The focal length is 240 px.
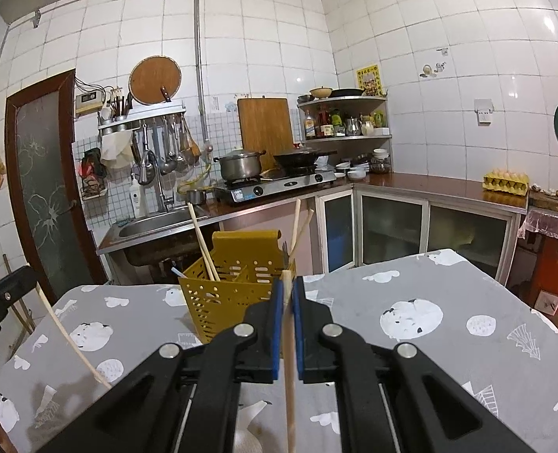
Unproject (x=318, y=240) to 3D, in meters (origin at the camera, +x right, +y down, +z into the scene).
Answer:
(0.247, 0.089, 1.504)

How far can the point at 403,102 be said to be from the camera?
1536 mm

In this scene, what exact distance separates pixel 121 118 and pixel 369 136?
177.6 centimetres

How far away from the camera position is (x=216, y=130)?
5.128ft

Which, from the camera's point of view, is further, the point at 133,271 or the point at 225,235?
the point at 133,271

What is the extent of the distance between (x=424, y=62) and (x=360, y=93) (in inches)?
24.29

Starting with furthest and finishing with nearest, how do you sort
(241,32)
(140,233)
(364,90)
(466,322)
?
(364,90)
(241,32)
(140,233)
(466,322)

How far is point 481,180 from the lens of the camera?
119.1 cm

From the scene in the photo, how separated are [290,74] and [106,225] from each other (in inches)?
72.19

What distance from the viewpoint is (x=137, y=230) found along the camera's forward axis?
1119 mm

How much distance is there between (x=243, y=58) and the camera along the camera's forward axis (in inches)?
60.25

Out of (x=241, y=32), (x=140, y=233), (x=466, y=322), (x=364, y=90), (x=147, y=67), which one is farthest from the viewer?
(x=364, y=90)

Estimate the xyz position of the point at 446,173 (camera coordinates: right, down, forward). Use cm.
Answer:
(121.7, -38.2, 142.0)

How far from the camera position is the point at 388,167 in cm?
180.8

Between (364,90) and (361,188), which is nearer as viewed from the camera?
(361,188)

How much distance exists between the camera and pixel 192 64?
53.23 inches

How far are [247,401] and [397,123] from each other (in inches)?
79.33

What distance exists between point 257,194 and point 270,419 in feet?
3.721

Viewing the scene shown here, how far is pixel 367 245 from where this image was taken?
1617 millimetres

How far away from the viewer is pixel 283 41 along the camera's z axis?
1.650 m

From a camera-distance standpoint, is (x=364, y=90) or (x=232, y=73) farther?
(x=364, y=90)

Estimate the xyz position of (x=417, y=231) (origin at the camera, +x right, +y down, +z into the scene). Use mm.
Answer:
(788, 35, 1217)

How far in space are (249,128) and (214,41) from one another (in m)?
0.781
